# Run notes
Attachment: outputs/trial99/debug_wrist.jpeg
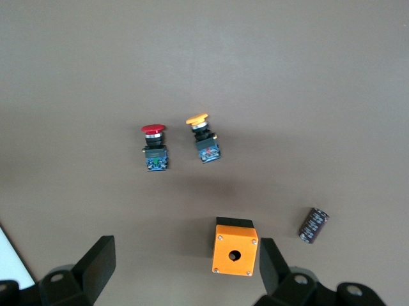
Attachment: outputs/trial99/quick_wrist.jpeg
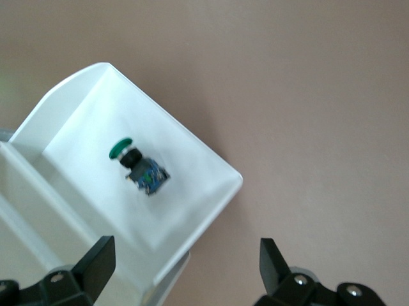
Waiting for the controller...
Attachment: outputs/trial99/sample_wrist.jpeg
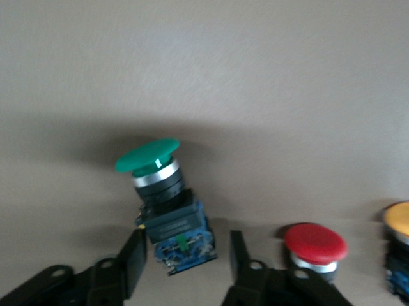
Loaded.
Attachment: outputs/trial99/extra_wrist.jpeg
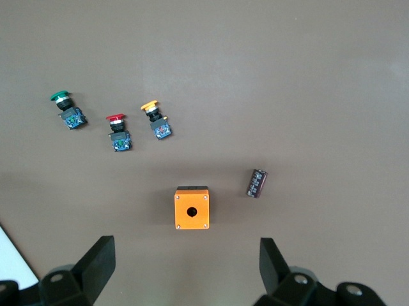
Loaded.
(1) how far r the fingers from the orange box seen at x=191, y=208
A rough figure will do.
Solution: Approx. 37 centimetres.
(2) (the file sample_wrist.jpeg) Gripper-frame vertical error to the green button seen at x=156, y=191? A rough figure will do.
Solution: 4 centimetres up.
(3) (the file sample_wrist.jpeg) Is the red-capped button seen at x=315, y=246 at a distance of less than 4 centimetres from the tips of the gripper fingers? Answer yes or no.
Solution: No.
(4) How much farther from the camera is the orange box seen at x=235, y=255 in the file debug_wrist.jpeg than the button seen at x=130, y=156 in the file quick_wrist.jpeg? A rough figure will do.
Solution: 12 centimetres.
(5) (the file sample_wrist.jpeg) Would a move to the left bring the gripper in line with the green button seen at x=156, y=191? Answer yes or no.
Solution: Yes.
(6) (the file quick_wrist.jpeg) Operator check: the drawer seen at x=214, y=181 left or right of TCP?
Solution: Right.
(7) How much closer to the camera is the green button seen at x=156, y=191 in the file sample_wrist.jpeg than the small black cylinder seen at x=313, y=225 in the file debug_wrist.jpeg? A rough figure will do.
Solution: 31 centimetres.
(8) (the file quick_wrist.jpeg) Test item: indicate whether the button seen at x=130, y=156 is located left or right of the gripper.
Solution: Left.
